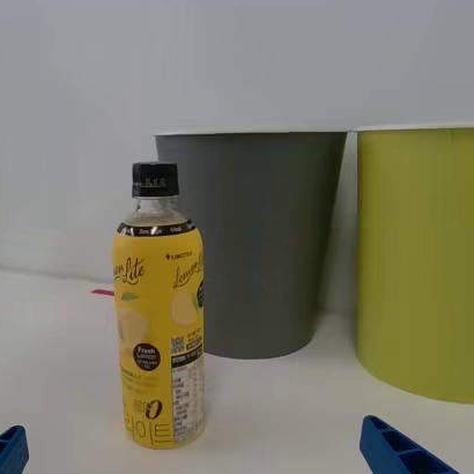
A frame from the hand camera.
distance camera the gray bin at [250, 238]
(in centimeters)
42 centimeters
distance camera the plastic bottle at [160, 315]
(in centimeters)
30 centimeters
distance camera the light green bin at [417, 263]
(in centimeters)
37 centimeters
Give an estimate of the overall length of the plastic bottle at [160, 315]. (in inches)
8 inches
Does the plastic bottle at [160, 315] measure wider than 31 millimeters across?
yes
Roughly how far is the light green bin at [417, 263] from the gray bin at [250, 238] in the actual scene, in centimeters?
14 centimeters
